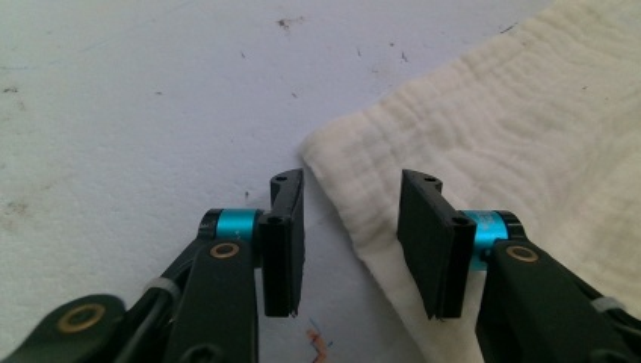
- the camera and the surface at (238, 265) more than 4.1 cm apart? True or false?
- True
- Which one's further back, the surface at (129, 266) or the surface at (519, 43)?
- The surface at (519, 43)
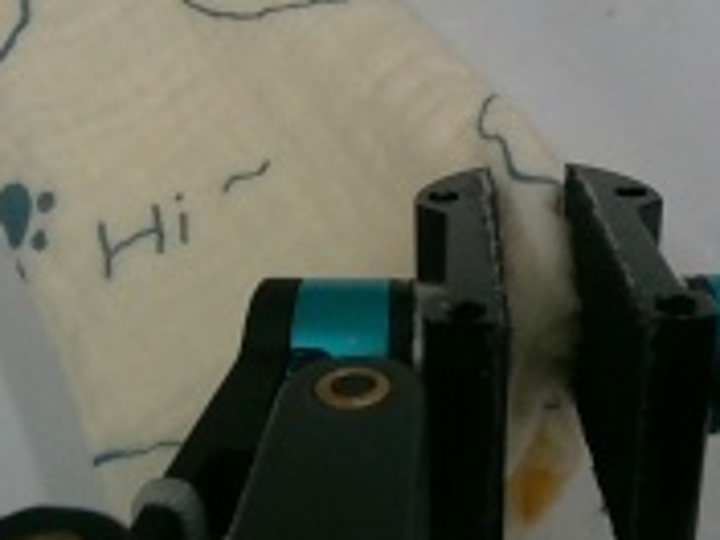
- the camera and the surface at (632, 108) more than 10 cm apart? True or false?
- True
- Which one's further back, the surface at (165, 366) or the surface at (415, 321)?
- The surface at (165, 366)
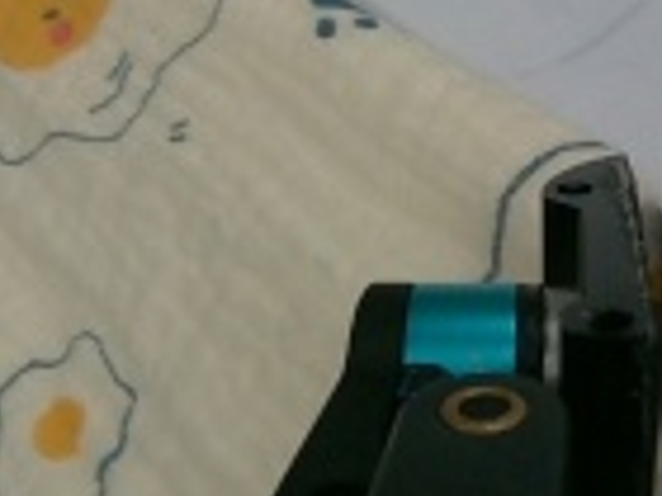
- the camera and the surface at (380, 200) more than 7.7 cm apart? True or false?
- True
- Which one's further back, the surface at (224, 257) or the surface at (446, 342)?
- The surface at (224, 257)
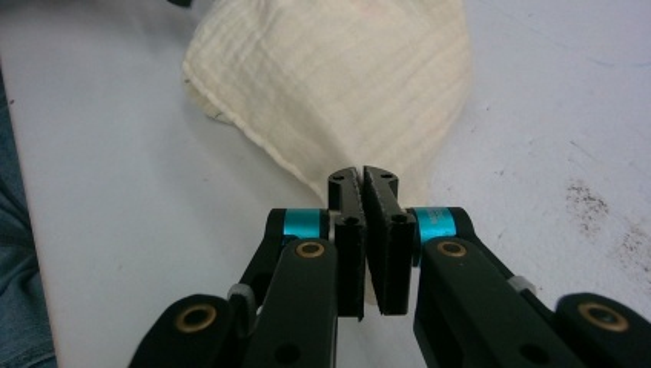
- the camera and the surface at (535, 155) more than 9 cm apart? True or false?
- True
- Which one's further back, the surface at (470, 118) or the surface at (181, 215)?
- The surface at (470, 118)
